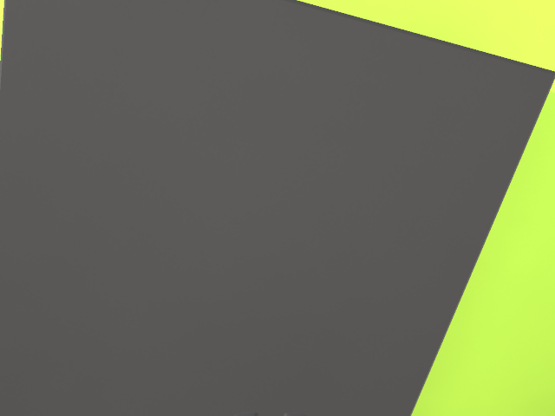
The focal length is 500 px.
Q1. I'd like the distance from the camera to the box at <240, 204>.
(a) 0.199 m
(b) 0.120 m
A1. (b) 0.120 m

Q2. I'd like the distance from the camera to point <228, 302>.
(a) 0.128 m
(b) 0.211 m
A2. (a) 0.128 m

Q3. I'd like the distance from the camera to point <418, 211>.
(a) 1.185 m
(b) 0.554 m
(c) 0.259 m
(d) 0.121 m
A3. (d) 0.121 m

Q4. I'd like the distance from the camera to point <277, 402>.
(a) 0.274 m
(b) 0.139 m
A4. (b) 0.139 m

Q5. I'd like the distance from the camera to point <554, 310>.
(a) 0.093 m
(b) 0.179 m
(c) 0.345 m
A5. (b) 0.179 m

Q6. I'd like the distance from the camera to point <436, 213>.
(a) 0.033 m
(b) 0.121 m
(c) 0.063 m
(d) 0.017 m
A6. (b) 0.121 m

